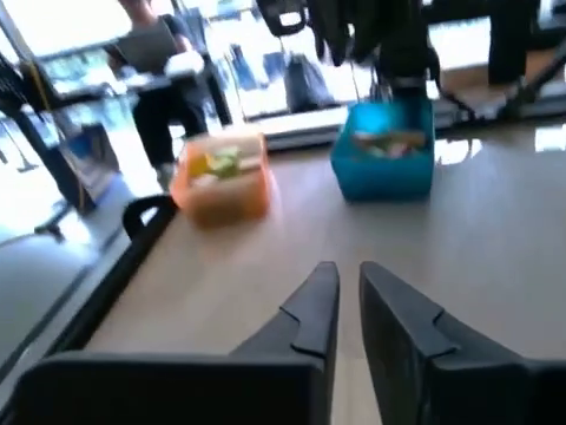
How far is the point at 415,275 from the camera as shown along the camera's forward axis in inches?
14.51

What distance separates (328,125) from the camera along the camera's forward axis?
700mm

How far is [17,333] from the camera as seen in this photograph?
1.886m

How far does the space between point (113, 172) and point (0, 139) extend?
4.705 ft

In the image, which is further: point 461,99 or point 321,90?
point 321,90

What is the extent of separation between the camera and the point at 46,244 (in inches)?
100.86

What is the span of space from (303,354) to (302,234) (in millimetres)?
410

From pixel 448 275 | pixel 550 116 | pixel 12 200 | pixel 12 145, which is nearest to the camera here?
pixel 448 275

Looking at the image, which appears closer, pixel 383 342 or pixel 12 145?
pixel 383 342

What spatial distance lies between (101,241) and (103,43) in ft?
5.493

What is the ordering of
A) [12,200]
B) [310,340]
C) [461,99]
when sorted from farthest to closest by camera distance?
1. [12,200]
2. [461,99]
3. [310,340]

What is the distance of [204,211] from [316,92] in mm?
2592

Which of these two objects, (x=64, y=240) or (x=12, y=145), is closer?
(x=64, y=240)

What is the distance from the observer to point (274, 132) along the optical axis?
0.732 m

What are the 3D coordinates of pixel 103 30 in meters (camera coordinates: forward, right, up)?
(3.046, -1.401, 1.424)

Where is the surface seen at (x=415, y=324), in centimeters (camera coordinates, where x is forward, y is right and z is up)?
(6.8, 2.4, -2.0)

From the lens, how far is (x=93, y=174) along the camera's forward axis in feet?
9.379

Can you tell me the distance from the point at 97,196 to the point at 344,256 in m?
2.845

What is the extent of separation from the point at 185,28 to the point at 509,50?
240.5 cm

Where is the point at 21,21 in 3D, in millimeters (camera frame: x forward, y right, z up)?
(3102, -2055, 1502)

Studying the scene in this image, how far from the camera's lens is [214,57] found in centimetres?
204.5

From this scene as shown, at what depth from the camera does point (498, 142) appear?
538 mm

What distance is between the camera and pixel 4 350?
1.813 m
